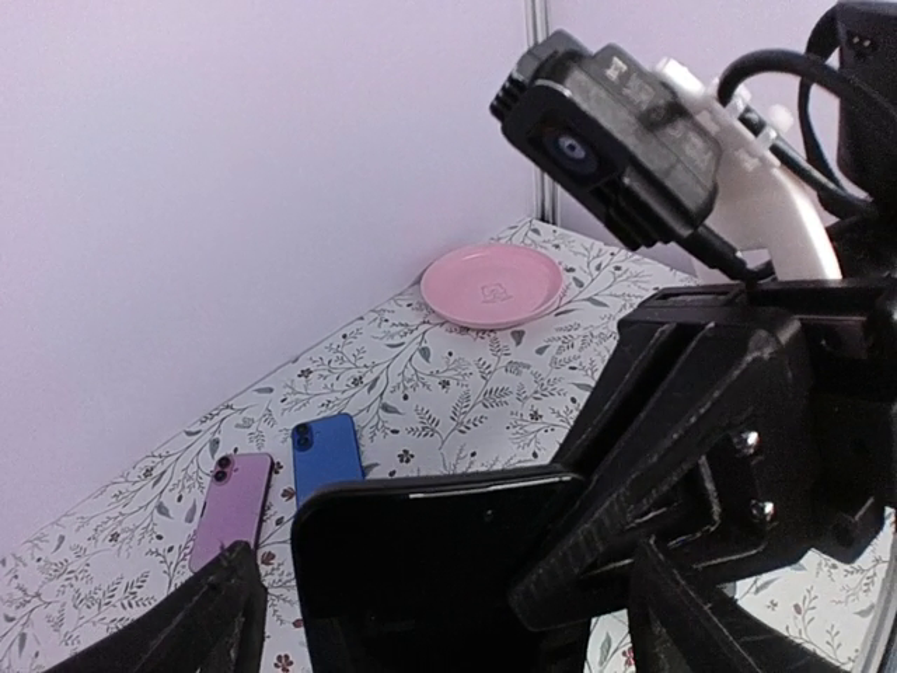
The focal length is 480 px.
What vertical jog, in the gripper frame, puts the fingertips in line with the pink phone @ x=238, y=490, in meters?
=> Down: 0.256 m
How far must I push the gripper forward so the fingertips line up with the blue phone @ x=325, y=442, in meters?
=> 0.328 m
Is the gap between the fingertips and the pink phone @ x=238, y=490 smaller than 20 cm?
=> No
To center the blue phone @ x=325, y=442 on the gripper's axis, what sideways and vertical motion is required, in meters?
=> Left: 0.128 m and down: 0.232 m
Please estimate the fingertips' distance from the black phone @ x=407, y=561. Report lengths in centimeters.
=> 0.9 cm
